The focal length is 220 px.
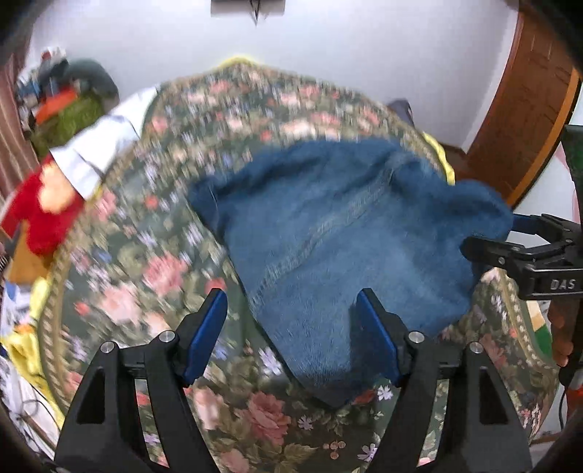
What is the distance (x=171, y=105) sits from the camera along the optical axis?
0.450 meters

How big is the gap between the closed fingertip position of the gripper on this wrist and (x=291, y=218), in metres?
0.086

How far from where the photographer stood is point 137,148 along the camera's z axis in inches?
14.71

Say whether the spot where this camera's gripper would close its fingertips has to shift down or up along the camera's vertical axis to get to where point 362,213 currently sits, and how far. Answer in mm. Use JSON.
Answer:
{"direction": "up", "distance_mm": 53}

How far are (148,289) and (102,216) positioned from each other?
142 millimetres

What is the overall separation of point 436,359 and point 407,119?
166.3 centimetres

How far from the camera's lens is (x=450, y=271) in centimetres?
13.9

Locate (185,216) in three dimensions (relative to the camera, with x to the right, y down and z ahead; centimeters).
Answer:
(-15.8, -2.6, 30.6)

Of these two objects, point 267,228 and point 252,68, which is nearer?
point 267,228

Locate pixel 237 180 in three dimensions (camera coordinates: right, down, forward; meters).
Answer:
(-0.060, -0.059, 0.237)

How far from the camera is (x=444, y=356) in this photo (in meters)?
0.060

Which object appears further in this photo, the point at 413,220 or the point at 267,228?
the point at 267,228

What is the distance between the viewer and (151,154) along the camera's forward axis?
36.9 cm

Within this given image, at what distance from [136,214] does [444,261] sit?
0.383m

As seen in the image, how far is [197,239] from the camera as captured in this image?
0.974ft

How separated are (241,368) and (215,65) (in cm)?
149.0

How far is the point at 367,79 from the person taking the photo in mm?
1198

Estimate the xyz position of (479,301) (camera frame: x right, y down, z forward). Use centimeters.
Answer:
(25.8, 9.2, 21.7)

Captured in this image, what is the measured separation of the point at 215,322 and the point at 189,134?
0.458 metres

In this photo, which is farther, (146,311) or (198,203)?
(198,203)

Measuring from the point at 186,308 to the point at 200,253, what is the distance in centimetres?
7.9

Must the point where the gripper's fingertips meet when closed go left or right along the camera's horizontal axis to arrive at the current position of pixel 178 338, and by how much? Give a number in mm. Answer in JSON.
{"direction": "left", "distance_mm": 42}

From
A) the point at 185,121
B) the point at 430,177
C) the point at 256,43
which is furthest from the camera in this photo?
the point at 256,43

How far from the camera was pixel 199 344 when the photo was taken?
74 mm

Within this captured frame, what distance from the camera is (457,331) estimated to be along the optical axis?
18.2 centimetres

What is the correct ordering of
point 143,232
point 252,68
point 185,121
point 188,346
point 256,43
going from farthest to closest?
point 256,43 → point 252,68 → point 185,121 → point 143,232 → point 188,346

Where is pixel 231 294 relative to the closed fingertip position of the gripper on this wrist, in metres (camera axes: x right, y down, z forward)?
(-0.074, 0.040, 0.131)
